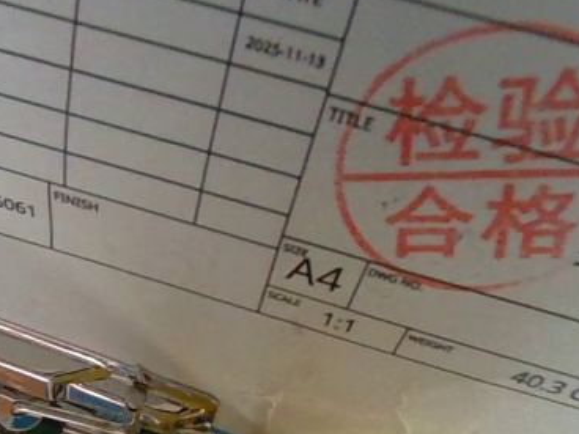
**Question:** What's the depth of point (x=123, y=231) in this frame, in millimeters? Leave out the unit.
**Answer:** 64

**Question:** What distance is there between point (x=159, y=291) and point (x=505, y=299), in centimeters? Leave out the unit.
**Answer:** 3.6

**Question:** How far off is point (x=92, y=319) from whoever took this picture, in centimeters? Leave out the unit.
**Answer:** 7.2

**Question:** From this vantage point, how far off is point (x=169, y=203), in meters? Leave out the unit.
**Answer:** 0.062

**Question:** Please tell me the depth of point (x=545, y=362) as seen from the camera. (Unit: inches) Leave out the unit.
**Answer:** 2.6

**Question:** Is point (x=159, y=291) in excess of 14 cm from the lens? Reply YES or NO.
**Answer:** NO.

